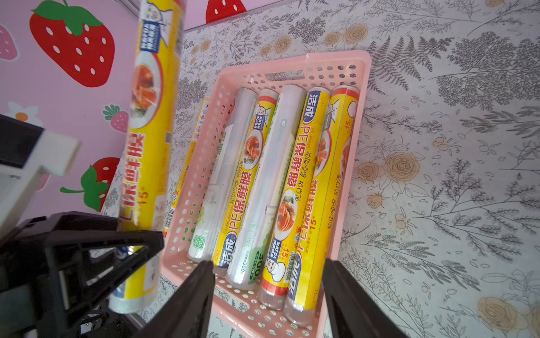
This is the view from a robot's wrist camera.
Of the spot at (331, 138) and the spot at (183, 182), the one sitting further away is the spot at (183, 182).
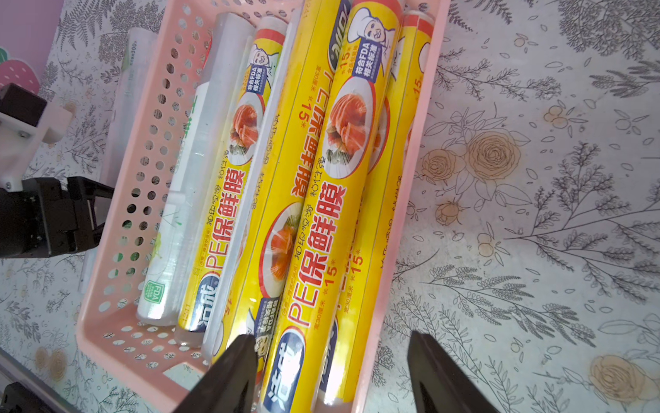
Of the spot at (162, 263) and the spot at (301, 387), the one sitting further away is the spot at (162, 263).
